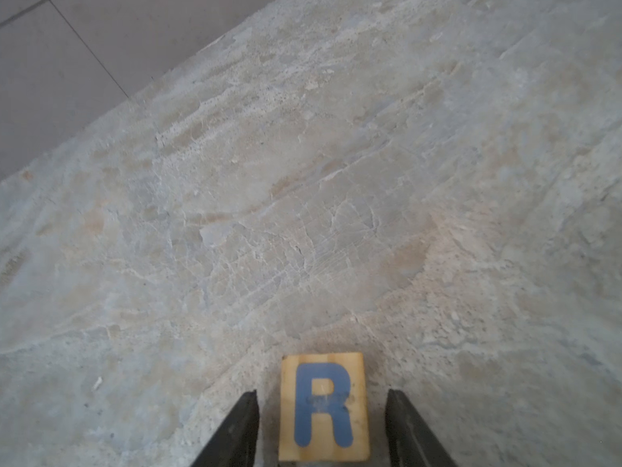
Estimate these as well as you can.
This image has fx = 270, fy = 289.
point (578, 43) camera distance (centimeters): 16
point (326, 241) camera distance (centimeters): 13
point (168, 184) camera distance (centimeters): 17
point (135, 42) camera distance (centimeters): 26
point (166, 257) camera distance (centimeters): 15
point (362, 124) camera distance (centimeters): 16
